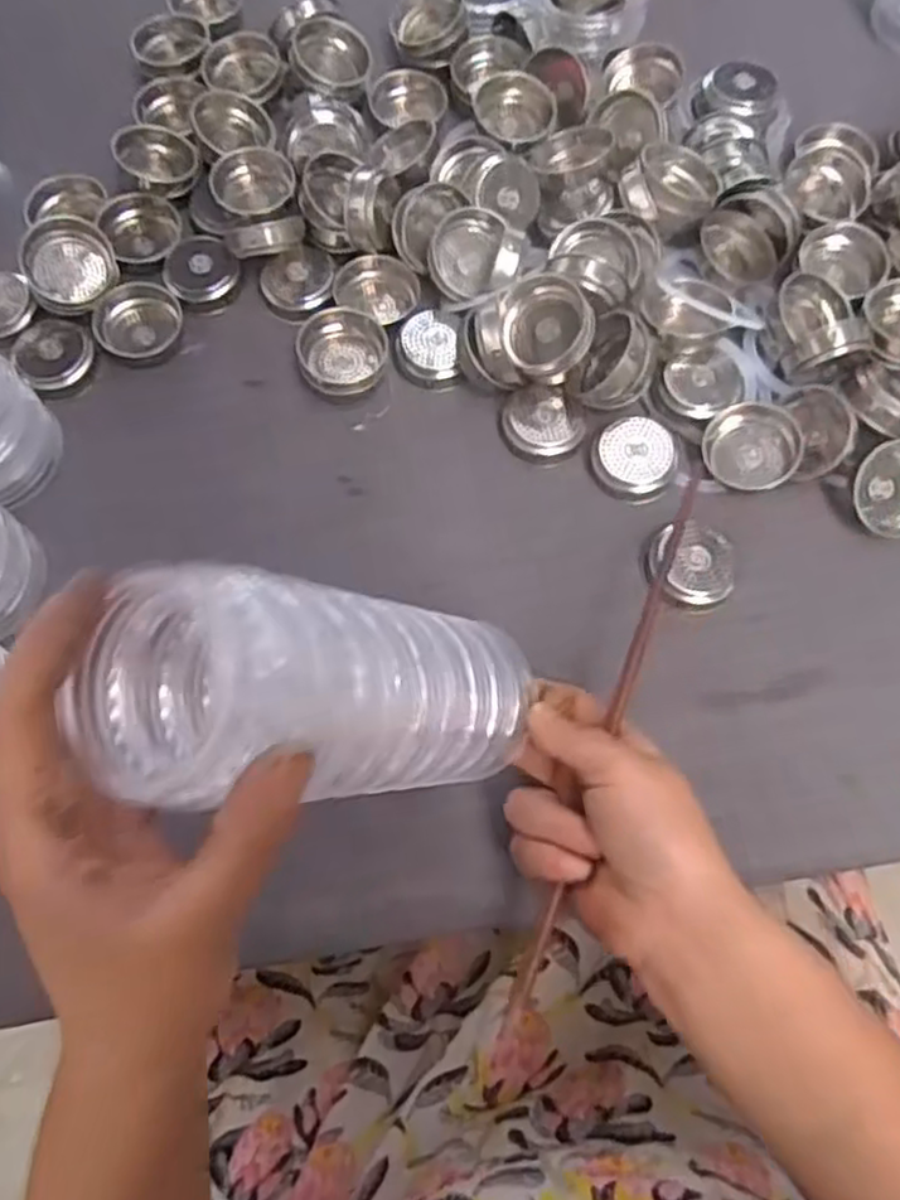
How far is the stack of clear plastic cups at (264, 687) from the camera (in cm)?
29.1
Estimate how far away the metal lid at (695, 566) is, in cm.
41.7
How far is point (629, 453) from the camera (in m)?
0.426
